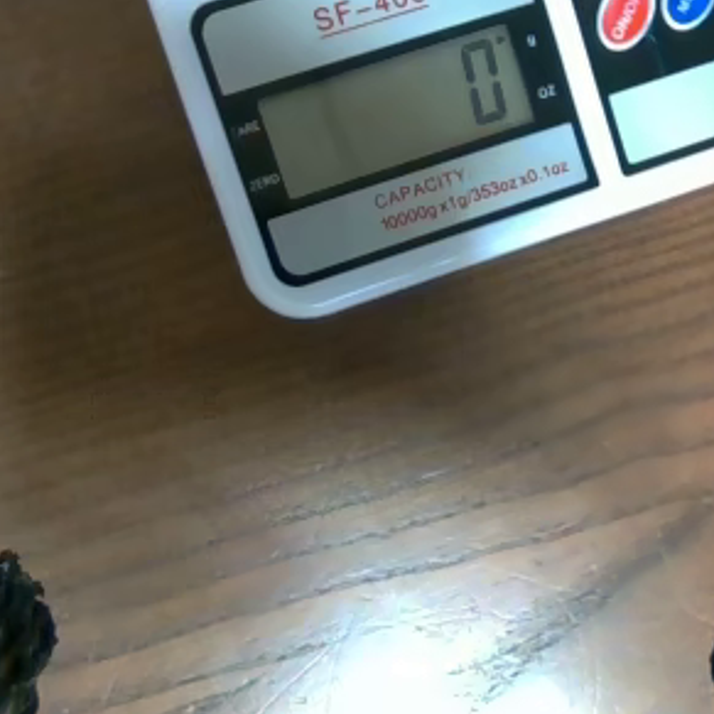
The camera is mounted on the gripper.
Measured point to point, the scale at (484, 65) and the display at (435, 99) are 1.2 cm apart.
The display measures 2.0 cm across.
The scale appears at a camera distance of 15.7 cm.
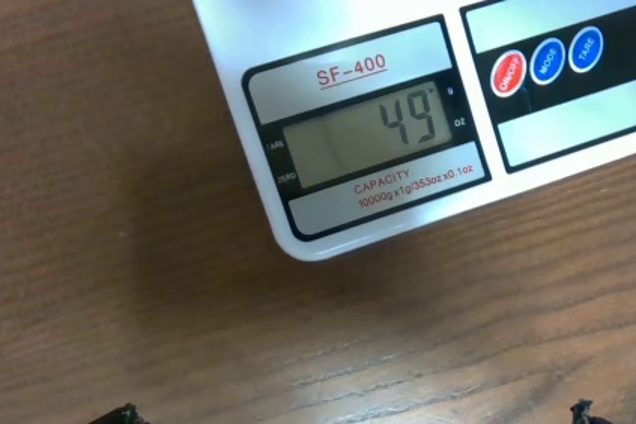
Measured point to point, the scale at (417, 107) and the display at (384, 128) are 1.3 cm apart.
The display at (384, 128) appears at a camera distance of 15.3 cm.
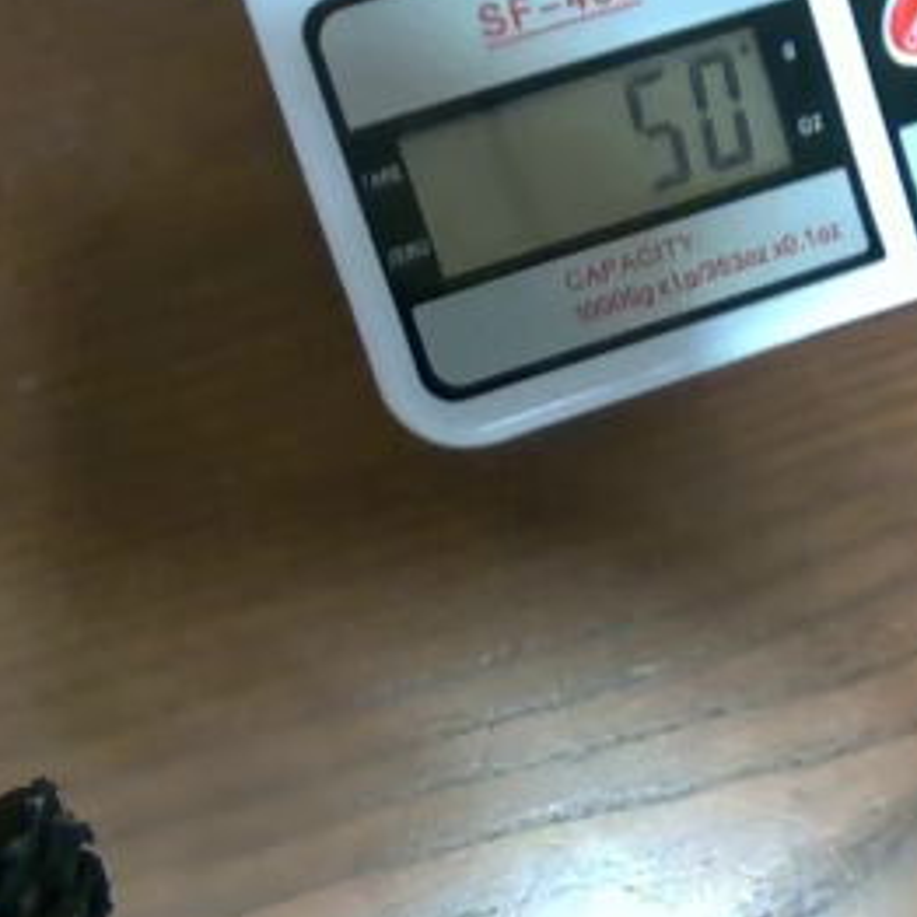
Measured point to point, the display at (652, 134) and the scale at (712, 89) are 1.0 cm apart.
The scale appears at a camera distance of 15.5 cm.
